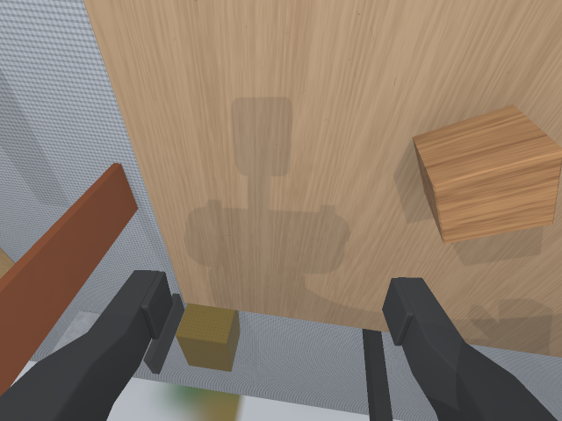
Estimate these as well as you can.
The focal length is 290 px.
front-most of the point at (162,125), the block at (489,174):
The block at (489,174).
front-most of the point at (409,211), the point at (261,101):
The point at (261,101).
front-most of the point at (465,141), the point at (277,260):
The point at (465,141).
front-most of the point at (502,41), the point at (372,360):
The point at (502,41).
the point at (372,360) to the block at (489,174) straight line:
154.6 centimetres.
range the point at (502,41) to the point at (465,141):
5.4 centimetres.
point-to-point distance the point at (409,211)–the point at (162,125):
21.2 centimetres.
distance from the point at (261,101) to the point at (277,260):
17.6 centimetres.
